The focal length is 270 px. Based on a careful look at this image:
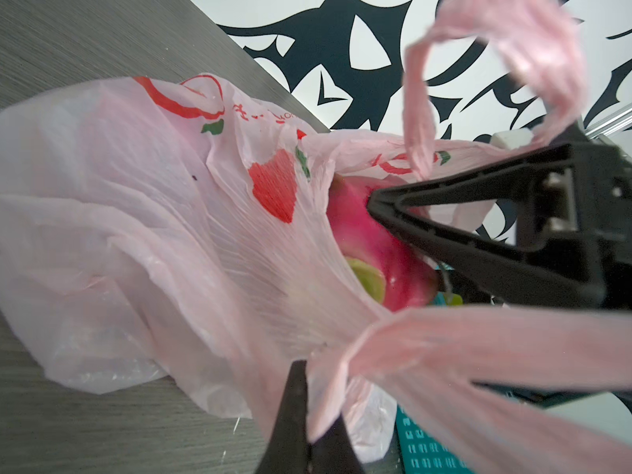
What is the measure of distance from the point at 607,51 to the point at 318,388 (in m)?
0.889

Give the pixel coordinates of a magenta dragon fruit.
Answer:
(360,242)

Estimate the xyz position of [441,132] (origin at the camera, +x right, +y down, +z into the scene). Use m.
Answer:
(0.324, -0.253, 0.689)

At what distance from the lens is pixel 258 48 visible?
0.482 m

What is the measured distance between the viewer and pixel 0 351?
121 millimetres

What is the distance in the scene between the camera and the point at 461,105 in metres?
0.638

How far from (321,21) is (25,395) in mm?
574

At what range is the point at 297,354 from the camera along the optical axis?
115 mm

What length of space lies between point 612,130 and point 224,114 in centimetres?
98.8

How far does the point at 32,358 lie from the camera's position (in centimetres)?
12.8

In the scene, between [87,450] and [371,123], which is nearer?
[87,450]

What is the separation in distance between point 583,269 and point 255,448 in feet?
0.680

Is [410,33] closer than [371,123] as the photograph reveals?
Yes

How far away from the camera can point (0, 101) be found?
15.8 centimetres

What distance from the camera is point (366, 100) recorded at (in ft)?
1.939

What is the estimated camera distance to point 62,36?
209mm

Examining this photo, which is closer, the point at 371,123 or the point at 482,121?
the point at 371,123

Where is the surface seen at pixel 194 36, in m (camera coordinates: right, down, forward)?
(-0.172, -0.266, 0.358)
